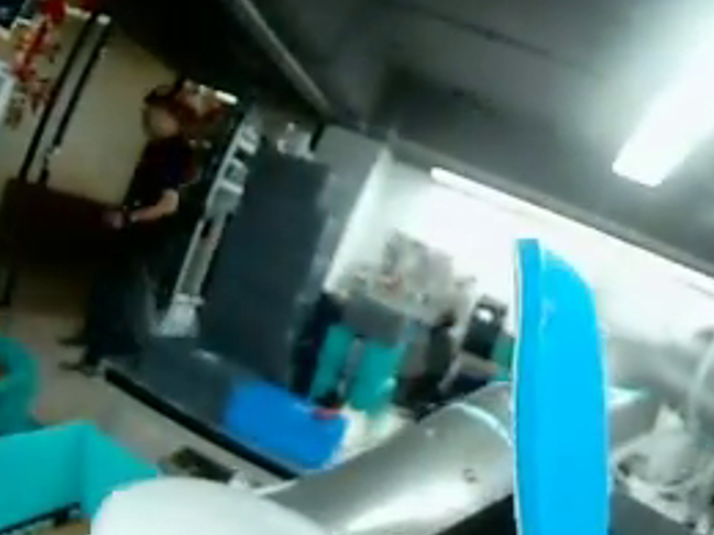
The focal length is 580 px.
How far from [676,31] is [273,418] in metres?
2.615

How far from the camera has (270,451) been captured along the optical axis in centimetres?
158.2

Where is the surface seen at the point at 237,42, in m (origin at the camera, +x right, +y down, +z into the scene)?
(-1.156, -1.893, 4.754)

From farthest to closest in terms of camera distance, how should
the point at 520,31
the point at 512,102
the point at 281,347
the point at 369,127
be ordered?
the point at 369,127 > the point at 512,102 > the point at 520,31 > the point at 281,347

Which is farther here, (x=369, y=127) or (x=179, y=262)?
(x=369, y=127)

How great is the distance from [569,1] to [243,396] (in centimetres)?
258.5

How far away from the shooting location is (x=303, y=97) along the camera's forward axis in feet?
16.998

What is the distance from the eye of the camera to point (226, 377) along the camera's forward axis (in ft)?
5.879

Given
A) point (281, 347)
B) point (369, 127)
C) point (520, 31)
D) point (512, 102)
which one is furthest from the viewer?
point (369, 127)

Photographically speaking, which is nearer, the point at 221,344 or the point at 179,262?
the point at 221,344

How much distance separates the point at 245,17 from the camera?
3946mm

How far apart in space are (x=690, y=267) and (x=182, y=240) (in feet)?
14.326

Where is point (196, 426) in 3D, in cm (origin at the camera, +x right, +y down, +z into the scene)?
(-49.7, 44.3, 162.9)

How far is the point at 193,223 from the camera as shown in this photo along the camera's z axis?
4.685 metres

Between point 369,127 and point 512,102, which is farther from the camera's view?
point 369,127

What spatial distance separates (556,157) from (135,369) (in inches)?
167.45

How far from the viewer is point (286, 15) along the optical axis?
385.0 cm

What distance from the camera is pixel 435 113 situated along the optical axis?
5348mm

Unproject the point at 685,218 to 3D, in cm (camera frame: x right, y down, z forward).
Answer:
(282.5, -46.0, 447.4)

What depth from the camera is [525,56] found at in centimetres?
365.7

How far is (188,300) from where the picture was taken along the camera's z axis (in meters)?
4.648

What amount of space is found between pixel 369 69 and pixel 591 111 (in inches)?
81.95

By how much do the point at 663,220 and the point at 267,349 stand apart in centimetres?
387.6
